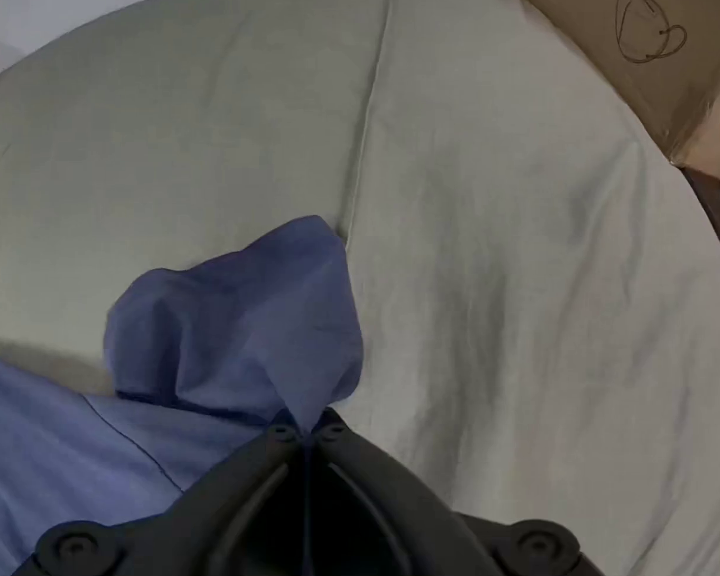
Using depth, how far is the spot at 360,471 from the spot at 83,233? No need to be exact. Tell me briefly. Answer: The straight-line distance between the spot at 360,471 and the spot at 83,233 is 0.26m.
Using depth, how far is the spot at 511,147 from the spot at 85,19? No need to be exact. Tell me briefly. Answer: The straight-line distance between the spot at 511,147 and the spot at 85,19 is 0.96m.
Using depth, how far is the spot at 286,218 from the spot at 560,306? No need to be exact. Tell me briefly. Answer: The straight-line distance between the spot at 286,218 and the spot at 560,306 is 0.18m.
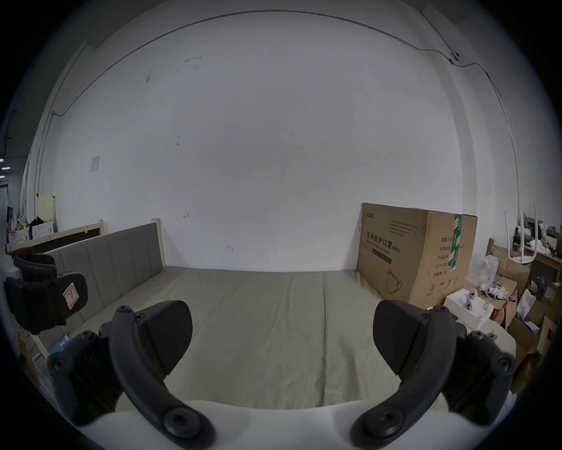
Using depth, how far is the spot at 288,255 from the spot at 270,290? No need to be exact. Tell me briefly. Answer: The straight-line distance between the spot at 288,255 and the spot at 270,290 is 0.31m.
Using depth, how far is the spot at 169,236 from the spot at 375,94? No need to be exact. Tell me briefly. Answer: The straight-line distance between the spot at 169,236 and the spot at 375,94 is 1.97m.
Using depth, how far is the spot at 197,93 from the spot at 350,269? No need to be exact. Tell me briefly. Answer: The straight-line distance between the spot at 197,93 and the spot at 350,269 is 1.80m.
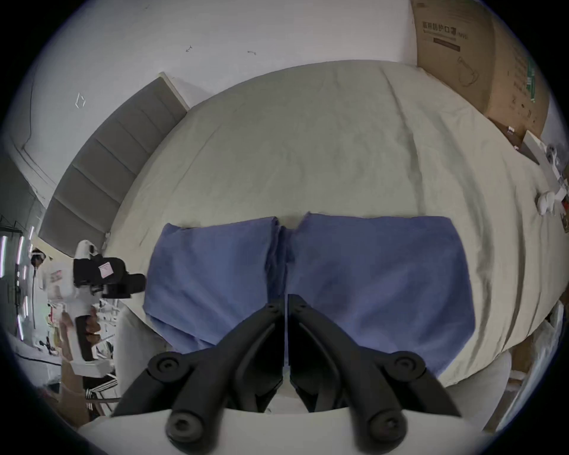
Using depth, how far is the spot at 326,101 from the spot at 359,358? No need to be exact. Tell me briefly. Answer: The straight-line distance between the spot at 326,101 and the spot at 359,358 is 0.47m.
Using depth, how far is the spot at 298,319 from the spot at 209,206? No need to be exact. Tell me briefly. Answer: The straight-line distance between the spot at 298,319 and the spot at 209,206 is 0.25m.
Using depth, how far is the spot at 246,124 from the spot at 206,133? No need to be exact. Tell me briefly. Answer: The straight-line distance between the spot at 246,124 and the spot at 206,133 is 0.17m.
